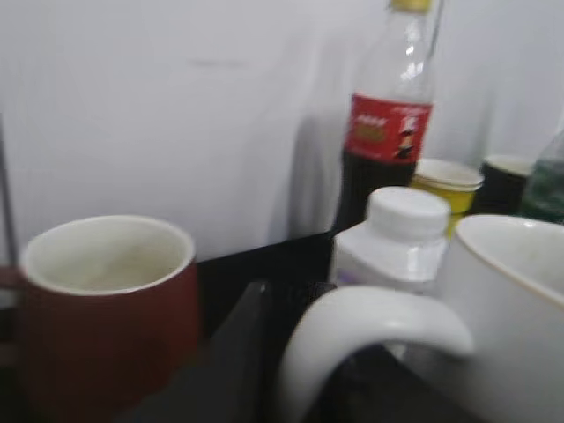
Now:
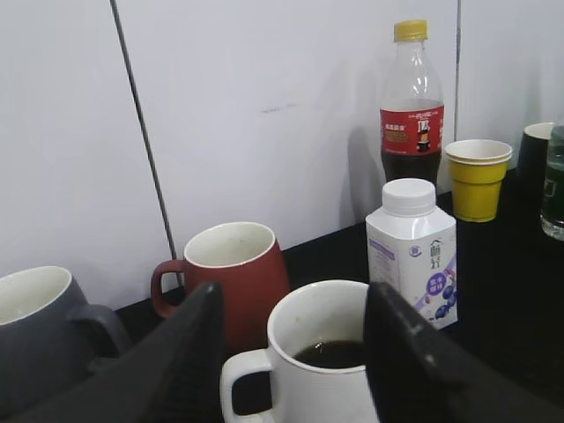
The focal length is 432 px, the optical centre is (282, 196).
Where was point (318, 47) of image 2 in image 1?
out of view
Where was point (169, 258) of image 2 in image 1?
[3, 260]
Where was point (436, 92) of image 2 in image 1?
[429, 85]
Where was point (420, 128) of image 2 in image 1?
[404, 127]
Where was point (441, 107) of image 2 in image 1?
[430, 106]
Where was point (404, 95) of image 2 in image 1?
[390, 80]
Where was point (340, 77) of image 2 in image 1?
[303, 45]
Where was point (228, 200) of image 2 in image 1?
[120, 183]
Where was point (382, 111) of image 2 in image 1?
[356, 97]
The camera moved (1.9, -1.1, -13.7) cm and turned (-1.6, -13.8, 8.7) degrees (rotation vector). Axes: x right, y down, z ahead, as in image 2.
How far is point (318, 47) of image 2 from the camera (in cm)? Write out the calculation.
Same point in image 1: out of view, so can't triangulate
Depth by eye ≈ 46.4 cm
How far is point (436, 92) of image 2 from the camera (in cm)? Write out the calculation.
Same point in image 1: (429, 85)
Lens distortion: small
With the camera's turn undone = (429, 85) rotated by (1.6, 13.8, -8.7) degrees = (537, 26)
Parallax in x = 537 − 436 = 101 px
Pixels from centre = 537 − 282 = 255 px
Depth = (focal length × move right − pixels from centre × move ahead) / parallax = (432 × 1.9 − 255 × (-13.7)) / 101 = (820.8 − (-3493.5)) / 101 = 4314.3 / 101 = 42.7 cm
